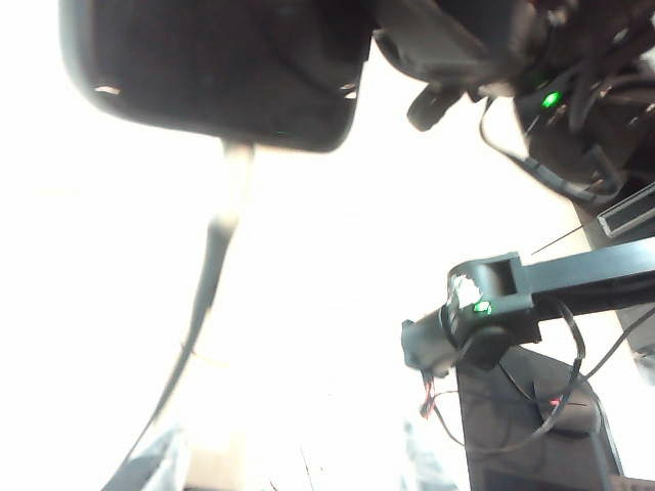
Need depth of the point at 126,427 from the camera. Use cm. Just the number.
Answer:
29.6
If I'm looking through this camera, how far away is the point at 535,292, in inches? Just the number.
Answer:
15.3
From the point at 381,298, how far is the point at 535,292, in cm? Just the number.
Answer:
17.7
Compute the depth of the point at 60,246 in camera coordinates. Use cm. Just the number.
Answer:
33.1
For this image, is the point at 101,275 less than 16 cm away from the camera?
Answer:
No
